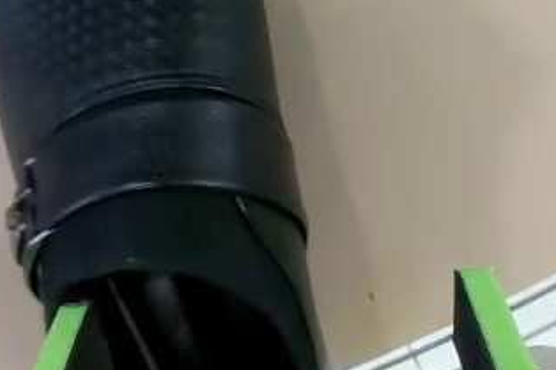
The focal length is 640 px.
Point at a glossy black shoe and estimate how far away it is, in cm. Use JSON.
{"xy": [160, 213], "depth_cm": 13.5}
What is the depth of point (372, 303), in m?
0.243
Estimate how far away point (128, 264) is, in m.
0.129
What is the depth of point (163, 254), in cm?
13.1
